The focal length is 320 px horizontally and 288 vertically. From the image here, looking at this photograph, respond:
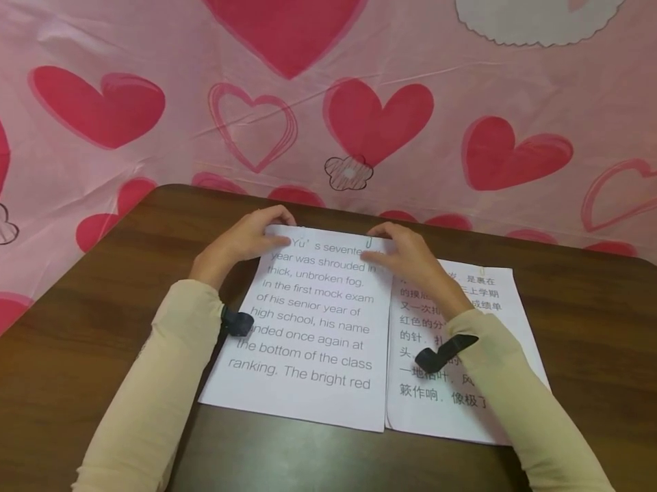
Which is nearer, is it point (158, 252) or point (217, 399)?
point (217, 399)

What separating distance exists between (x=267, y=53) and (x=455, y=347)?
48.4cm

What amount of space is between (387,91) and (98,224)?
512 millimetres

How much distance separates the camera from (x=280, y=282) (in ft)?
1.61

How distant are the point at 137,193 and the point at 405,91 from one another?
0.50 meters

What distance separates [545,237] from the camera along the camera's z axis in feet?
1.99

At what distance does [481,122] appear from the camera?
456 mm

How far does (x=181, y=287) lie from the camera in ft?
1.18

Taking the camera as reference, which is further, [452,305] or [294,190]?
[294,190]

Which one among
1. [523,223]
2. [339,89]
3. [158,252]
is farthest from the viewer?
[523,223]

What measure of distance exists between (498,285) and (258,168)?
478mm

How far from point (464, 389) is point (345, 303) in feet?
0.64

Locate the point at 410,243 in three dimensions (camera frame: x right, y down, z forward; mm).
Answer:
(114, -4, 435)

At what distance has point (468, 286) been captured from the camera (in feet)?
1.69

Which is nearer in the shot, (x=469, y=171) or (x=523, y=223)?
(x=469, y=171)

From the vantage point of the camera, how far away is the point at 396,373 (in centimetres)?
40.4

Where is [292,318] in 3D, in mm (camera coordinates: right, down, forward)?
(-50, 114, 450)

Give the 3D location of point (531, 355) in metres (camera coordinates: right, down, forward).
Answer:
(0.279, 0.168, 0.424)

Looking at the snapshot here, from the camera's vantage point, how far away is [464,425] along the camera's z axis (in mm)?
359

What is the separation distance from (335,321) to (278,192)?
12.37 inches

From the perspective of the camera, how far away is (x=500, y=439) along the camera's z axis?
350mm

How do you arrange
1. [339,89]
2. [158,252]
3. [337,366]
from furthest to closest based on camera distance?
[158,252] → [339,89] → [337,366]

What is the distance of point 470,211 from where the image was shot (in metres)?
0.58
